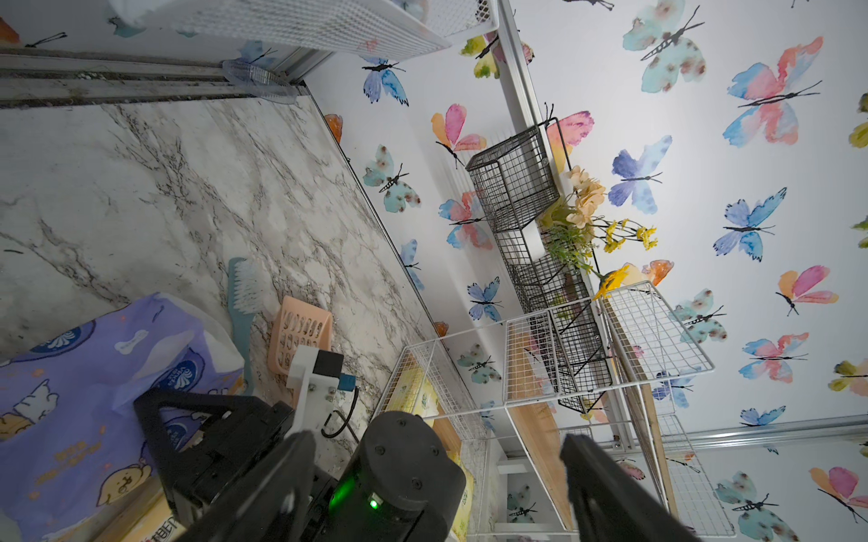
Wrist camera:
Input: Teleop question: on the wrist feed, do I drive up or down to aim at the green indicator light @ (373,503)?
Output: Down
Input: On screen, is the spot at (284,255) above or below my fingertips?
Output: Above
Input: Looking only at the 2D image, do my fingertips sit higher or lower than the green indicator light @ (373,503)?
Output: Higher
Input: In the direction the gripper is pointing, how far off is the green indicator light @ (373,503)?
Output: Around 0.028 m
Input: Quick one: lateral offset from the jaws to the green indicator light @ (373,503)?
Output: 0.033 m to the left
